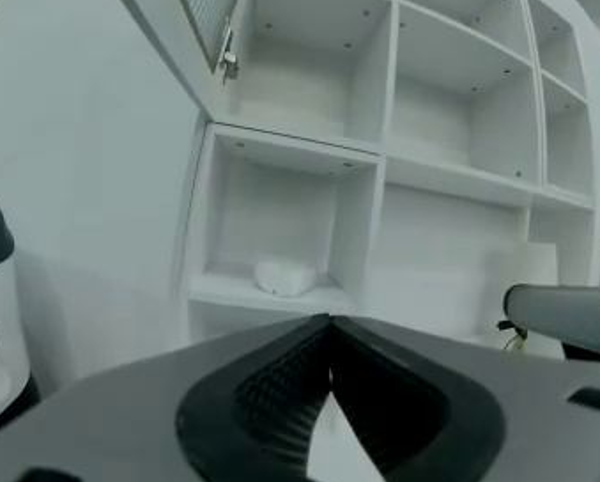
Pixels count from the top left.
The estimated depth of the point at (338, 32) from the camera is 49.3 cm.
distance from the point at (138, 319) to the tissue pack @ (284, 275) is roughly 47.6 cm
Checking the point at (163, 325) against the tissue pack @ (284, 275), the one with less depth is the tissue pack @ (284, 275).
